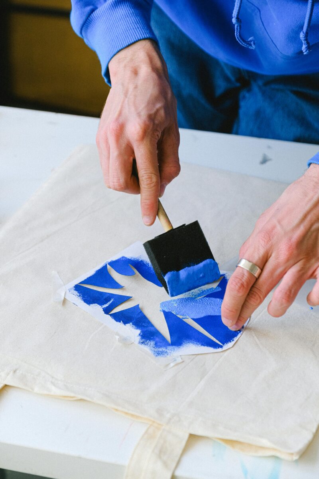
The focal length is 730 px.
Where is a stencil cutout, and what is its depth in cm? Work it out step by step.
Pixel: (152, 307)
Endpoints: (78, 278), (237, 338)
Apparent size = sqrt((237 - 78)^2 + (338 - 278)^2) = 170 px
Actual size: about 16.5 cm
Distance from the camera = focal length * actual size / apparent size = 730 * 16.5 / 170 = 70.9 cm
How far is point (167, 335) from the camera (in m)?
0.680
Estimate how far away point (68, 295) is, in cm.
71.2
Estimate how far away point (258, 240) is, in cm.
65.4
